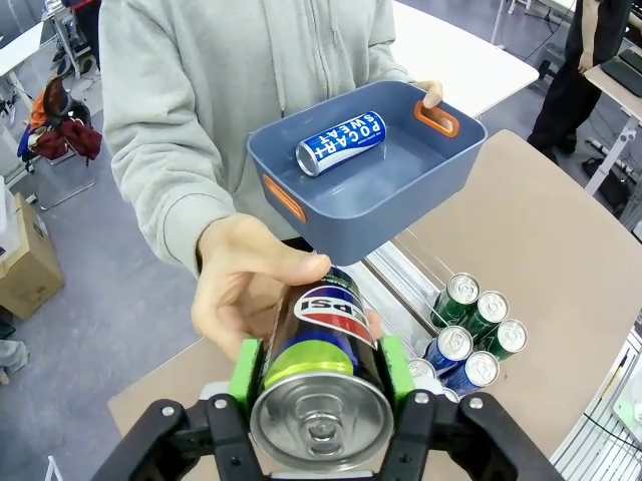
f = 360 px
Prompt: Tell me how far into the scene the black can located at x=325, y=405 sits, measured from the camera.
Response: 10.6 cm from the camera.

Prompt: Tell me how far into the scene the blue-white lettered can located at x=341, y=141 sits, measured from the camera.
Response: 48.1 cm from the camera.

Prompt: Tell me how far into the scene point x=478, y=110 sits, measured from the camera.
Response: 95.5 cm from the camera.

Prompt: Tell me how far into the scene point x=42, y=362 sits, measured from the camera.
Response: 141.1 cm from the camera.

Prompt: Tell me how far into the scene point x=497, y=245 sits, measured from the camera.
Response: 71.0 cm from the camera.

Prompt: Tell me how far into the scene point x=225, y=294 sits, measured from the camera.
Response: 24.5 cm from the camera.

